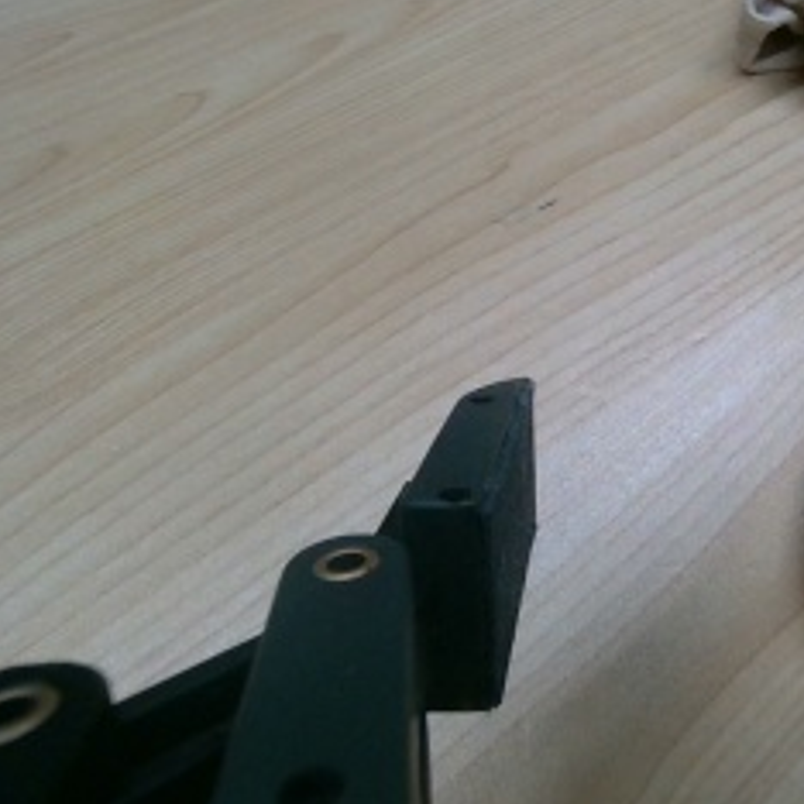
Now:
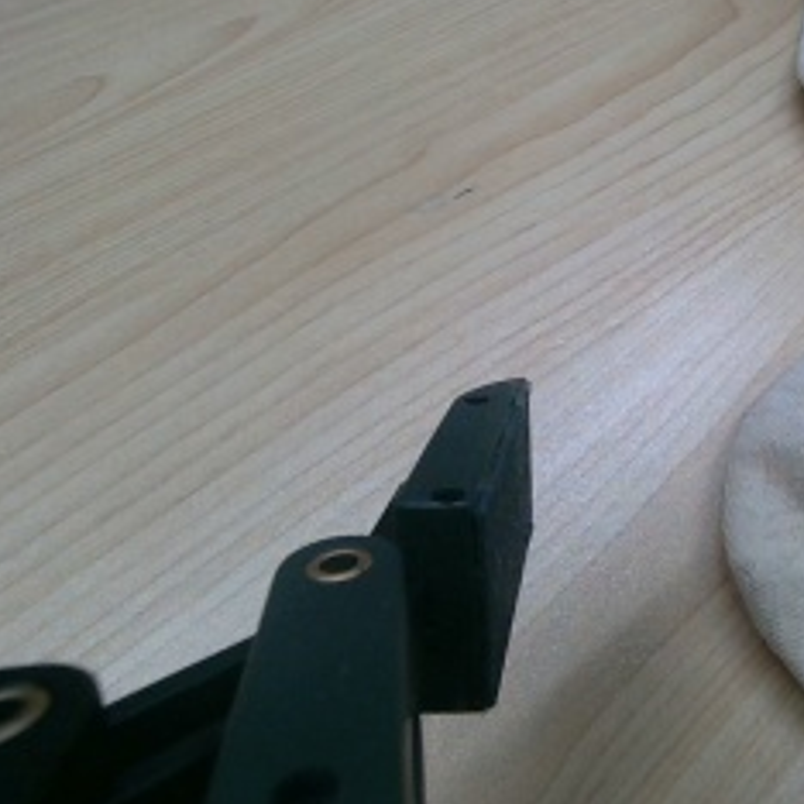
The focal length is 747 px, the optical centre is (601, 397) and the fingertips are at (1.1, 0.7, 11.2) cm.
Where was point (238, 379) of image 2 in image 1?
[333, 386]
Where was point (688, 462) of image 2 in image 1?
[773, 478]
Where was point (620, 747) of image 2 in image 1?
[707, 763]
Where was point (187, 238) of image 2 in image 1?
[283, 248]
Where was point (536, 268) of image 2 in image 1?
[619, 281]
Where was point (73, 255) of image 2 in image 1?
[179, 263]
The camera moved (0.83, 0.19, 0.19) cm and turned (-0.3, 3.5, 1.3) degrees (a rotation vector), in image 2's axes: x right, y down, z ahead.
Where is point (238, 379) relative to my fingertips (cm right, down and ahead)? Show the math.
Same point in image 1: (333, 386)
Lens distortion: small
With the camera's turn undone = (333, 386) rotated by (0.3, -3.5, -1.3) degrees = (280, 389)
Shift in x = 280 − 238 = 42 px
Pixels from centre = 280 − 601 = -321 px
Depth = (focal length × move right − pixels from centre × move ahead) / shift = (747 × 0.83 − (-321) × 0.19) / 42 = (620.01 − (-60.99)) / 42 = 681 / 42 = 16.2 cm
Right of the camera = (x − centre x) × depth / focal length = (238 − 601) × 16.2 / 747 = -7.9 cm
Down from the camera = (y − centre y) × depth / focal length = (379 − 397) × 16.2 / 747 = -0.4 cm
Offset = (right, down, depth) − fingertips = (-7.9, -0.4, 16.2) − (1.1, 0.7, 11.2) = (-9.0, -1.1, 5.0) cm
Would closing now pinch that exact spot? no
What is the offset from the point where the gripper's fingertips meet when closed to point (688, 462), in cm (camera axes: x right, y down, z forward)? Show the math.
Same point in image 1: (773, 478)
Lens distortion: small
With the camera's turn undone = (773, 478) rotated by (0.3, -3.5, -1.3) degrees = (727, 470)
Shift in x = 727 − 688 = 39 px
Pixels from centre = 727 − 601 = 126 px
Depth = (focal length × move right − pixels from centre × move ahead) / shift = (747 × 0.83 − 126 × 0.19) / 39 = (620.01 − 23.94) / 39 = 596.07 / 39 = 15.3 cm
Right of the camera = (x − centre x) × depth / focal length = (688 − 601) × 15.3 / 747 = 1.8 cm
Down from the camera = (y − centre y) × depth / focal length = (462 − 397) × 15.3 / 747 = 1.3 cm
Offset = (right, down, depth) − fingertips = (1.8, 1.3, 15.3) − (1.1, 0.7, 11.2) = (0.7, 0.6, 4.1) cm
Would closing now pinch that exact spot? no
